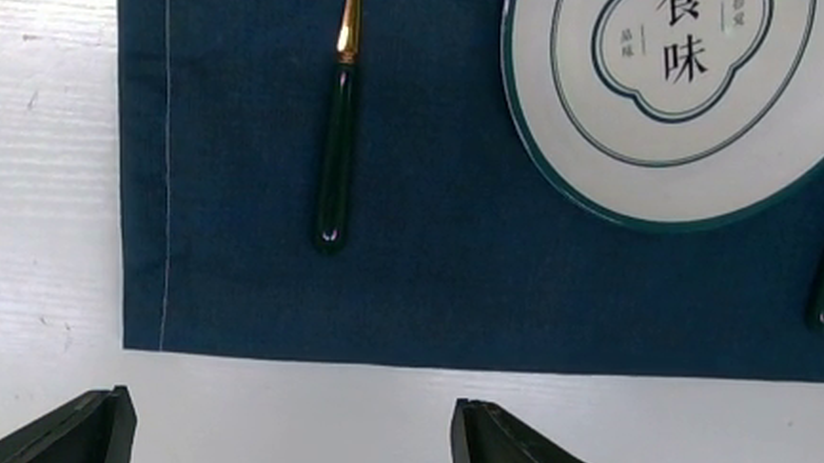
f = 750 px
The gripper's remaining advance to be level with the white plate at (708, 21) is 8.8 inches.
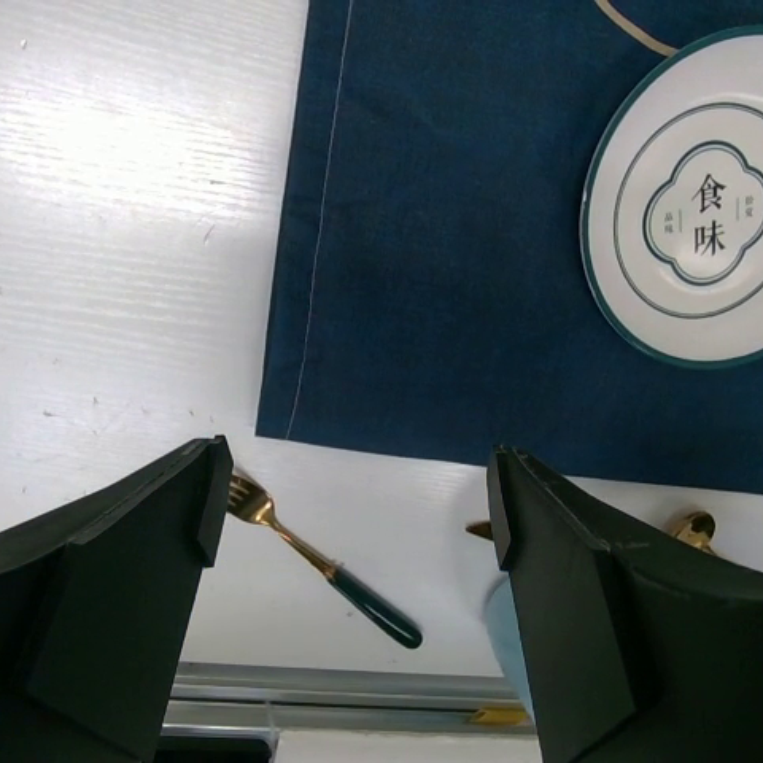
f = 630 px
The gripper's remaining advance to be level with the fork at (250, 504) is 3.9 inches.
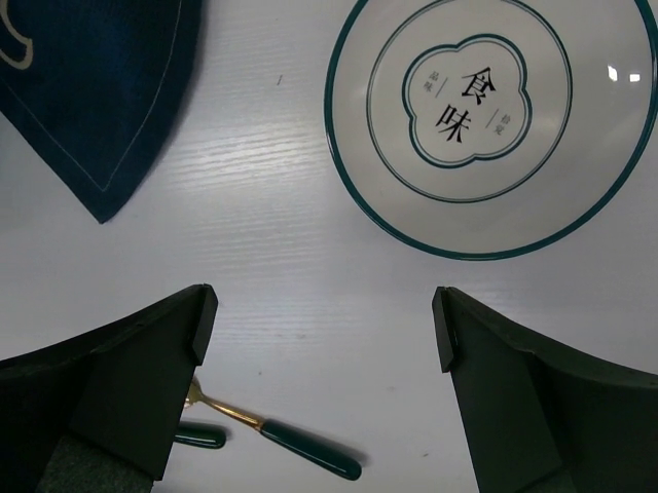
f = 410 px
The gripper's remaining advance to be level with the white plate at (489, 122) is 5.1 inches.
